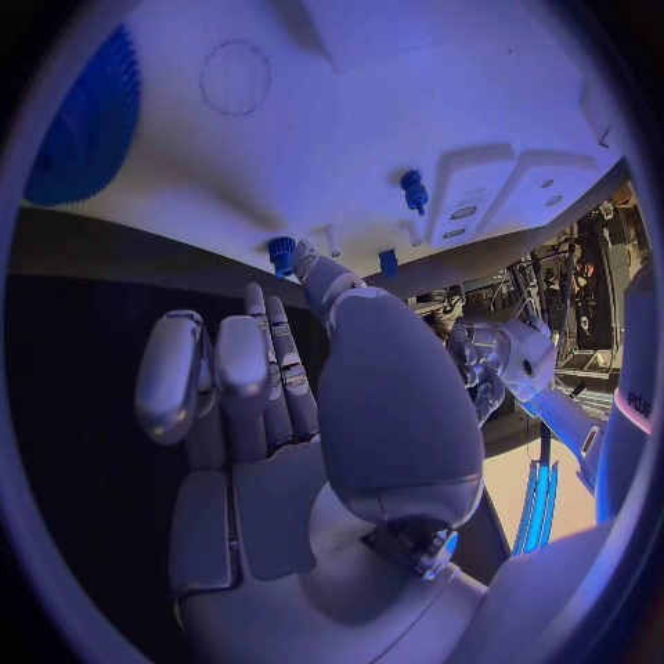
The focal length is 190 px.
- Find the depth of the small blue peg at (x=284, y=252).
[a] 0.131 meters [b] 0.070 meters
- a
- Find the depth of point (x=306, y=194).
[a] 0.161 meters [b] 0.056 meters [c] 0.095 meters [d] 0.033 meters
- c
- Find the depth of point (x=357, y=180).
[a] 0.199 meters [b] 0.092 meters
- b
